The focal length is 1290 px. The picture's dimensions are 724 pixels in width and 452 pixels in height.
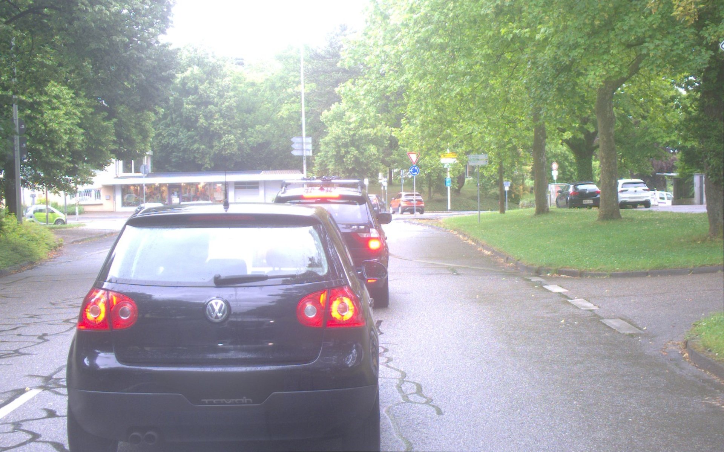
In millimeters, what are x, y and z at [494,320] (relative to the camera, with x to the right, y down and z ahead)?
(1637, 1193, 15649)

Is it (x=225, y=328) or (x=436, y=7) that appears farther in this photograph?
(x=436, y=7)

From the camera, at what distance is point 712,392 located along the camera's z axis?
10774 millimetres

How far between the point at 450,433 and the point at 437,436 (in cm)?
13

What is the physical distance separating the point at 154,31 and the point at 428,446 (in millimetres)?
27967

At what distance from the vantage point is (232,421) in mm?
6487

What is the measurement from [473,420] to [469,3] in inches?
1161

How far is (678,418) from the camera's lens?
355 inches

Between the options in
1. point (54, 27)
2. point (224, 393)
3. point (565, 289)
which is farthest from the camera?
point (54, 27)

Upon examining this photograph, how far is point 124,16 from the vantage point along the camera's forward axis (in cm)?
2841

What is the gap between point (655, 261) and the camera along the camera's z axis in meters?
23.4

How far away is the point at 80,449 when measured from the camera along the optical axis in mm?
6833

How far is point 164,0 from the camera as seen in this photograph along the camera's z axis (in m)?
32.4

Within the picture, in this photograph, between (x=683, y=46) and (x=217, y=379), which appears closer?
(x=217, y=379)

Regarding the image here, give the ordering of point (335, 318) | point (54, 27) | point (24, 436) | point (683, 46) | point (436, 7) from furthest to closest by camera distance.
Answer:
point (436, 7) → point (54, 27) → point (683, 46) → point (24, 436) → point (335, 318)

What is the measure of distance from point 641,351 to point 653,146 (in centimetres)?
6878

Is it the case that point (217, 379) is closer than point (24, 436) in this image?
Yes

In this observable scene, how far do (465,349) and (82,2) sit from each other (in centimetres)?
1937

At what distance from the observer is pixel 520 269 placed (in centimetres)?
2699

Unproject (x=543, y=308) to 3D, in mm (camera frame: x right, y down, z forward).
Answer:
(2443, 1155, 17192)

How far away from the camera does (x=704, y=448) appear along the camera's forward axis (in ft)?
26.5

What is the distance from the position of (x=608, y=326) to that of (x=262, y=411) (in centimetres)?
912

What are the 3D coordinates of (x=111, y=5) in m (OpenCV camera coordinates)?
(-6.37, -5.51, 33.07)
